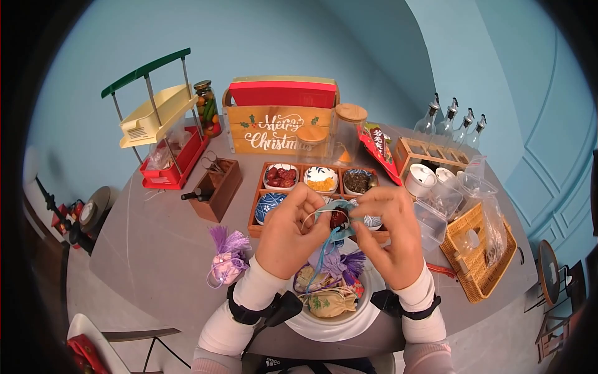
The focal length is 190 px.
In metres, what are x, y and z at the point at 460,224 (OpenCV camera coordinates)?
(0.458, 0.100, 0.465)

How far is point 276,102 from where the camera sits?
1.614 feet

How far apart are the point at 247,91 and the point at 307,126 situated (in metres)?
0.199

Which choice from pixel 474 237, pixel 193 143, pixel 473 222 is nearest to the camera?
pixel 474 237

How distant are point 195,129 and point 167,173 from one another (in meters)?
0.212

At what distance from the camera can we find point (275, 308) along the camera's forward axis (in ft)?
0.704

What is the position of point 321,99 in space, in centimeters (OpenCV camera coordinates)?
(2.1, -24.9, 47.0)

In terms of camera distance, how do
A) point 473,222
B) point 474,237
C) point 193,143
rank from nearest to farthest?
point 474,237
point 473,222
point 193,143

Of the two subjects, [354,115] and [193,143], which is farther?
[193,143]

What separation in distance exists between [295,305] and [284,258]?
92 mm

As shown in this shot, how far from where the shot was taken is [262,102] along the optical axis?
1.613 feet

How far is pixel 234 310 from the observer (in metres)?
0.190

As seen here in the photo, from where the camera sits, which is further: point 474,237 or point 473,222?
point 473,222

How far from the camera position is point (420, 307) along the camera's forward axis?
20.1cm

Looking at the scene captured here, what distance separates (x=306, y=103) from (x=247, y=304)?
487mm

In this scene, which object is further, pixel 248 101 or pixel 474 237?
pixel 248 101

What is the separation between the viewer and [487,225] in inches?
15.20

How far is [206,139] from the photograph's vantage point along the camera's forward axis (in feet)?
2.143

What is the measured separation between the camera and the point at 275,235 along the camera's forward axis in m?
0.193

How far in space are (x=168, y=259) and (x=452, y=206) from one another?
0.789 meters

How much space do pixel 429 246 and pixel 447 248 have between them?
56 millimetres

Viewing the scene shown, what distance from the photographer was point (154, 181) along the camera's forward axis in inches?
19.67

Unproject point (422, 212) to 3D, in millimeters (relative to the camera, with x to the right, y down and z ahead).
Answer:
(312, 56, 486)
